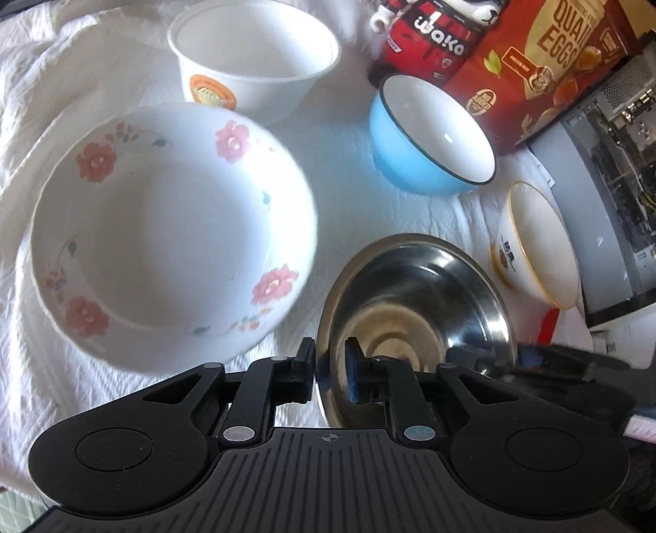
Is pixel <267, 105> less than 9 cm away from where the picture was taken? -> No
Check if pixel <167, 333> is closer to camera than pixel <324, 376>. -> No
What's the camera depth reading for pixel <378, 364> (cm)? Reply in plain English. -> The depth of pixel <378, 364> is 10.2 cm.
How much is the distance from pixel <503, 351> to pixel <267, 105> (cm)? Reply in plain English. -> Measured in 3D, the distance from pixel <503, 351> to pixel <267, 105> is 25.1 cm.
What's the camera depth reading for pixel <503, 351> (cm)? Reply in plain English. -> The camera sees pixel <503, 351> at a depth of 17.8 cm.
If you measured from the camera, would pixel <545, 74> or pixel <92, 243> be closer? Reply in plain English. -> Between pixel <545, 74> and pixel <92, 243>, the one closer to the camera is pixel <92, 243>.
How far is pixel <92, 243> located from pixel <324, 376> (cm)? Reply in plain English. -> Straight-line distance, pixel <92, 243> to pixel <324, 376>: 16.1 cm.
